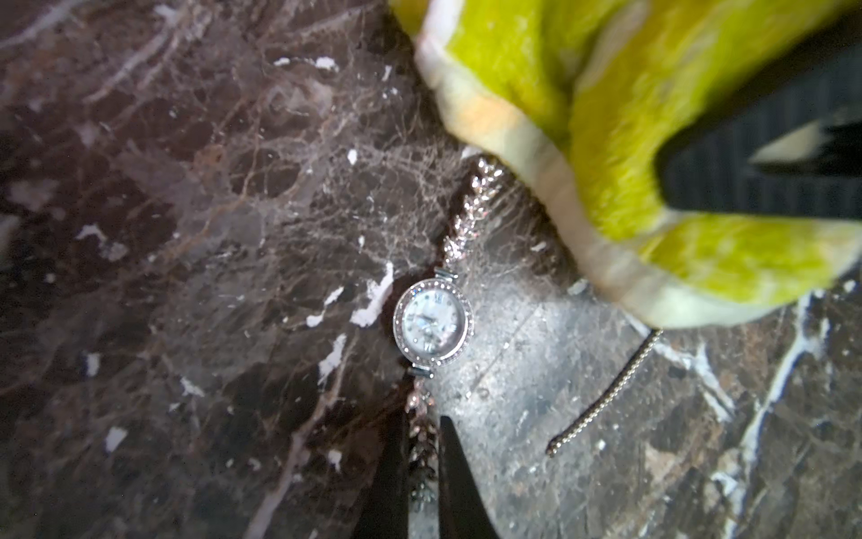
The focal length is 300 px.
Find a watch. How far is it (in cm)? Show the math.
Position in the image: (433, 321)
Endpoints: (393, 322), (470, 337)
Size in the image = sqrt((470 - 393)**2 + (337 - 322)**2) = 78 px
Actual size ~ 2.6 cm
Distance from the camera = focal length * actual size / size in the image = 300 * 2.6 / 78 = 10.0 cm
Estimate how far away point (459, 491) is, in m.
0.065
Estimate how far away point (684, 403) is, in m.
0.120
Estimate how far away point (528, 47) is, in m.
0.078
